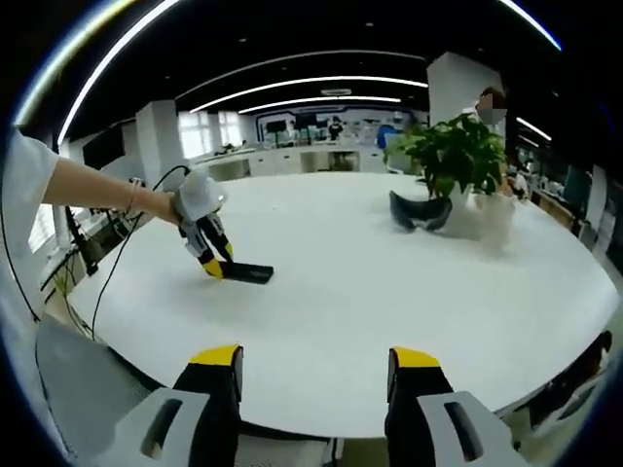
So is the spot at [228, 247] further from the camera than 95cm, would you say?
No

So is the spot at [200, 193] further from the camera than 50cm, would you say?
No

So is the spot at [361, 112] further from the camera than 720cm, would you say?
No

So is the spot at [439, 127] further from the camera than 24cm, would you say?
Yes

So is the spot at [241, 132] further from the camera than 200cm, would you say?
Yes

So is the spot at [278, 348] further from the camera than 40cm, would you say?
No

